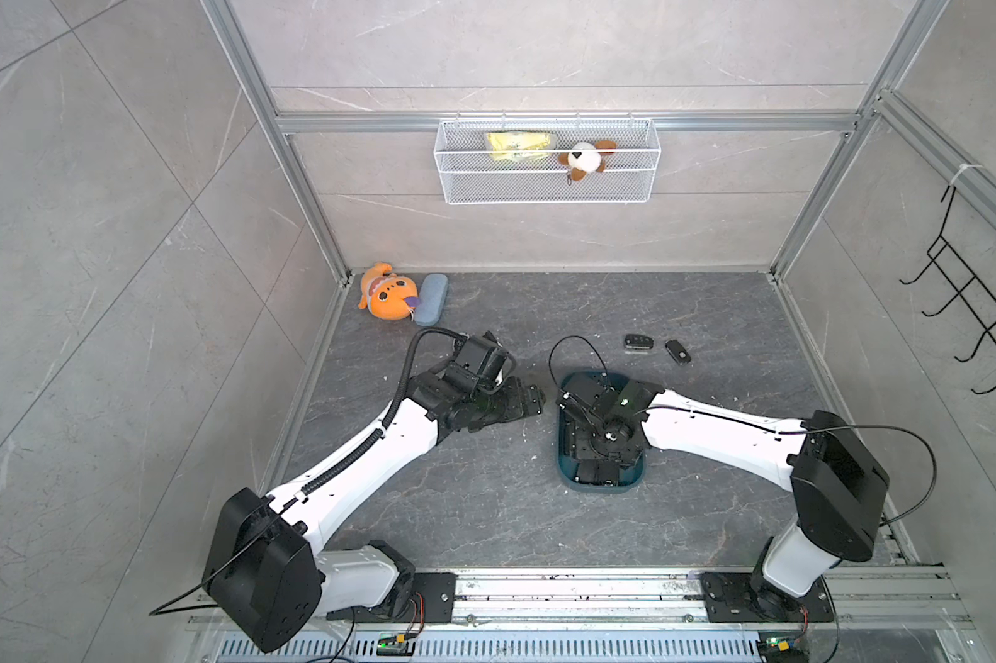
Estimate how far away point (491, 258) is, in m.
1.258
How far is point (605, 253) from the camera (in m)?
1.240
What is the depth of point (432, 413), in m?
0.546
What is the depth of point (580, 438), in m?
0.767
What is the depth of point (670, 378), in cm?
102.6
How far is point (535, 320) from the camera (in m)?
1.129
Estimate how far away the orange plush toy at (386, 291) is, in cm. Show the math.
Actual size ≈ 12.6 cm
Endpoints: (361, 286), (411, 296)
Size in pixels = √((411 − 361)² + (296 − 286)²) = 51 px
Focal length ≈ 460 px
Distance = focal length × actual size / size in pixels = 460 × 12.6 / 51 = 113.6 cm
